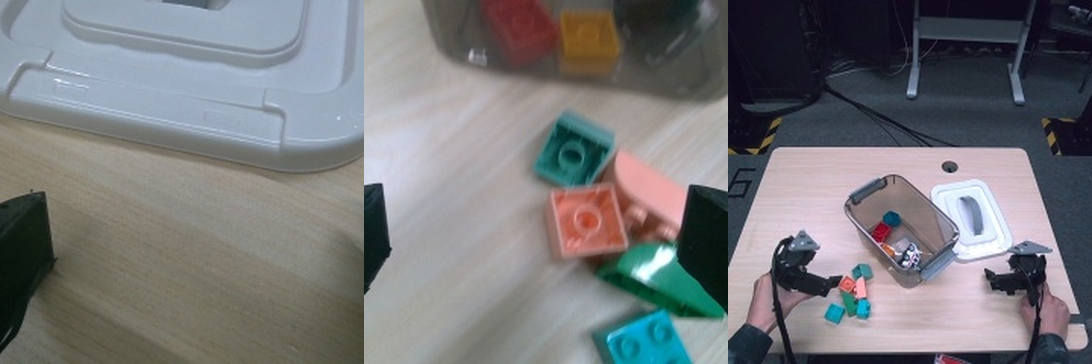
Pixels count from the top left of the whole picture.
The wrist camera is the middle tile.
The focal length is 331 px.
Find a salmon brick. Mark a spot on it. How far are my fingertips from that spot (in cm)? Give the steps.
Where the fingertips would meet: pixel (531, 204), depth ≈ 11.4 cm
Salmon brick: pixel (587, 222), depth ≈ 16.0 cm
Forward = object depth - fingertip depth = 16.0 - 11.4 = 4.6 cm
Right of the fingertips ≈ 3.1 cm
Down from the fingertips ≈ 1.2 cm
Straight-line distance = √(forward² + right² + down²) = √(4.6² + 3.1² + 1.2²) = 5.7 cm
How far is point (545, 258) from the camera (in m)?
0.17
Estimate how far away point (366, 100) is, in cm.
20.0
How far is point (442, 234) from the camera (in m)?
0.17
